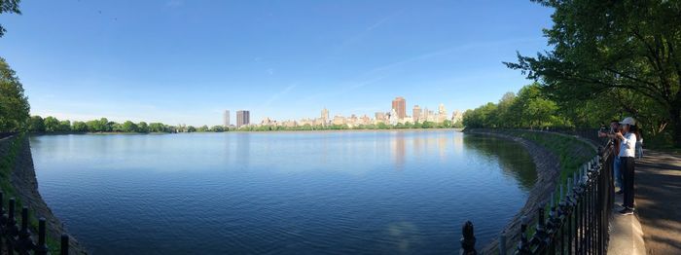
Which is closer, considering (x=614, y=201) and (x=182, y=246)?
(x=614, y=201)

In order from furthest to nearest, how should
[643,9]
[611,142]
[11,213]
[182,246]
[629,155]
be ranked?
[182,246] → [643,9] → [611,142] → [629,155] → [11,213]

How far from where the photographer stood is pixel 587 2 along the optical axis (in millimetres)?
14719

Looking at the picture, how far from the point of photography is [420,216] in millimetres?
20719

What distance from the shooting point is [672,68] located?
25.3m

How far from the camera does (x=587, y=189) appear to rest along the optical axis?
18.3 feet

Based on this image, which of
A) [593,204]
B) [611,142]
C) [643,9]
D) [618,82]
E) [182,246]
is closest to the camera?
[593,204]

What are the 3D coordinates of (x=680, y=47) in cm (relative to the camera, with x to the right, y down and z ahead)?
(2216, -523, 2302)

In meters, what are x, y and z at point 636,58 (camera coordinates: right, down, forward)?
(22.51, -5.21, 26.84)

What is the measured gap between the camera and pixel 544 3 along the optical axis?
2417 centimetres

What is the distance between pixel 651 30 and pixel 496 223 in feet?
40.8

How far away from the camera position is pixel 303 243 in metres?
16.8

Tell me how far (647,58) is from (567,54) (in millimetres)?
10472

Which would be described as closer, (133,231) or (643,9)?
(643,9)

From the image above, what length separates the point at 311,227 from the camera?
1906 cm

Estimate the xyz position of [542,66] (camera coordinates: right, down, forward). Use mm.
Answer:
(14404, -4339, 25203)

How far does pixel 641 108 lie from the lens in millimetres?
37406

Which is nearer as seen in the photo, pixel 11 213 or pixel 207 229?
pixel 11 213

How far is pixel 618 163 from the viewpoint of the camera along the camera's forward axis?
1215cm

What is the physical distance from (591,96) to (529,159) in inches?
930

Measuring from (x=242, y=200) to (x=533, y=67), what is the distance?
23.5 metres

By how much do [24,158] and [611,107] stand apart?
220 feet

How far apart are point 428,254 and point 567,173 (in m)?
15.1
